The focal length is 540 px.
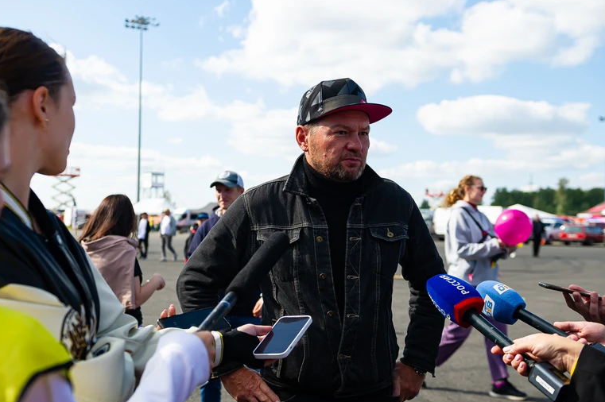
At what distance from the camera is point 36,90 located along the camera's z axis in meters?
1.34

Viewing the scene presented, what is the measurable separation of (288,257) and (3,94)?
1.62 m

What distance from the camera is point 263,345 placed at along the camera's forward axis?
1580mm

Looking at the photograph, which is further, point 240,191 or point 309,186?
point 240,191

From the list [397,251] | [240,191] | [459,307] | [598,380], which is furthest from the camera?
[240,191]

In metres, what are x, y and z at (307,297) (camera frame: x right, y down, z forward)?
(0.02, 0.45, 2.55)

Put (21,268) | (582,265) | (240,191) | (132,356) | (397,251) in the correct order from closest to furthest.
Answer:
(21,268), (132,356), (397,251), (240,191), (582,265)

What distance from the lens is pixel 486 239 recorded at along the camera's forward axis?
20.1ft

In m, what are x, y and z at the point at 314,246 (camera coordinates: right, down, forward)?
(0.06, 0.22, 2.60)

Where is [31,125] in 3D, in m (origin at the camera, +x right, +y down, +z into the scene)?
(-0.69, -0.19, 1.35)

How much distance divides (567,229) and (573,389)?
3803 centimetres

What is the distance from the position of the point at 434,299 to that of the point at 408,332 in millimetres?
624

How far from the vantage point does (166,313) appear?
7.10ft

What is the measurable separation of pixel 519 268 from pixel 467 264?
14.4 meters

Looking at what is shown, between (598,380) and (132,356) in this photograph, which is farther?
(598,380)

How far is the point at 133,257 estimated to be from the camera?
4362 millimetres

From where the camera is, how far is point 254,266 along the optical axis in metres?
1.61

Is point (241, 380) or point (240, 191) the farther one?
point (240, 191)

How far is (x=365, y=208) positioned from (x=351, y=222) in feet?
0.39

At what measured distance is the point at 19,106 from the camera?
132cm

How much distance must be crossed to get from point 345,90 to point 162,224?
18.5 meters

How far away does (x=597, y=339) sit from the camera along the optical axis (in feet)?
7.94

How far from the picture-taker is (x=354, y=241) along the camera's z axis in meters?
2.62
